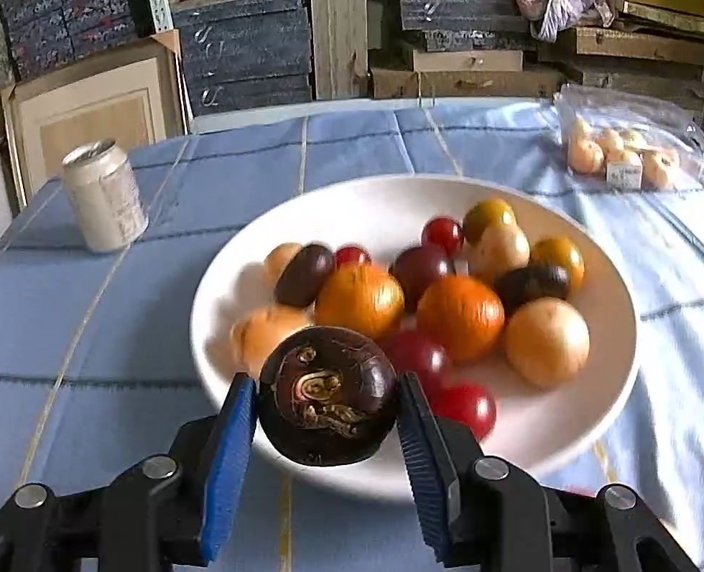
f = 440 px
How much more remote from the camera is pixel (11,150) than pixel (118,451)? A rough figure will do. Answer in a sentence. It's 862 millimeters farther away.
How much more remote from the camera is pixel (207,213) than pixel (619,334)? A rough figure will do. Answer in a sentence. It's 179 millimeters farther away.
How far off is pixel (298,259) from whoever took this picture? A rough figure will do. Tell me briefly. 233 millimeters, roughly.
